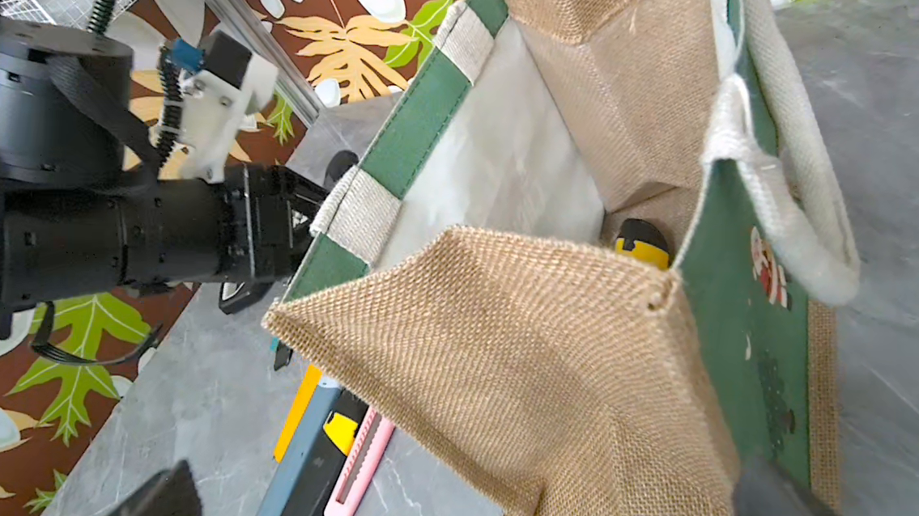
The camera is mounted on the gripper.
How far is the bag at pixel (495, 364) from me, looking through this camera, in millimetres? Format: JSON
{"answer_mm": 240}
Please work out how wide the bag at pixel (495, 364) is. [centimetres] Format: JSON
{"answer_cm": 29.1}
